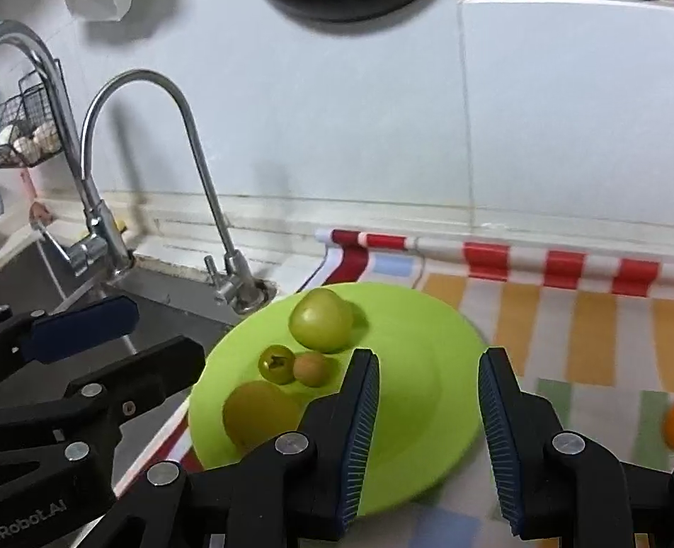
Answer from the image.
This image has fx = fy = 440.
Going by depth from the camera, is the point at (177, 333) the nearer one relative to the point at (452, 293)?
[A] Yes [B] No
B
Range to the point at (466, 368)?
[A] 28.7 centimeters [B] 59.7 centimeters
A
Please tell me the depth of the point at (349, 503) as seen from the camera.
[A] 3.5 centimeters [B] 5.2 centimeters [C] 7.8 centimeters
C
I'd like the distance from the camera to the point at (248, 117).
[A] 44.5 centimeters [B] 329.1 centimeters [C] 86.8 centimeters [D] 169.0 centimeters
A
I need to know which of the point at (610, 198) and the point at (252, 275) is farther from the camera.
[A] the point at (610, 198) [B] the point at (252, 275)
B
Roughly how far is the point at (248, 117) from the point at (452, 293) in the actual scene?
[A] 44.8 centimeters [B] 28.1 centimeters [C] 71.4 centimeters
B
